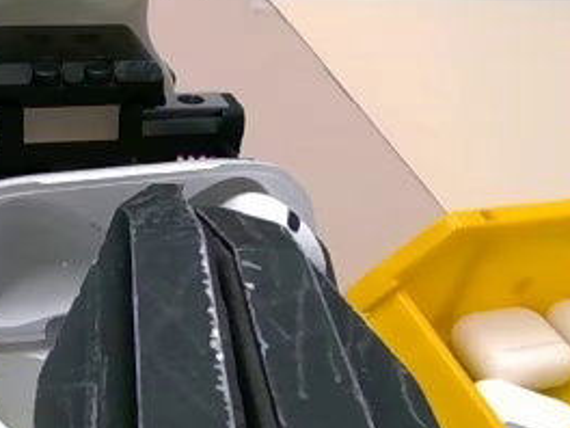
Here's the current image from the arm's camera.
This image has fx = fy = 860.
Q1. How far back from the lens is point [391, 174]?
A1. 55.0 centimetres

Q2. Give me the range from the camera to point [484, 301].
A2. 41.7 centimetres

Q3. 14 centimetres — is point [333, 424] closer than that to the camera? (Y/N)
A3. Y

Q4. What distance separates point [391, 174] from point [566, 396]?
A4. 18.6 centimetres

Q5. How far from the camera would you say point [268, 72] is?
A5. 62.5 centimetres

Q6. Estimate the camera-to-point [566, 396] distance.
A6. 40.9 centimetres

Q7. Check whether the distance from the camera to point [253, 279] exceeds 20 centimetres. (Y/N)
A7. N

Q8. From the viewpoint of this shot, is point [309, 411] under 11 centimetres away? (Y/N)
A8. Y

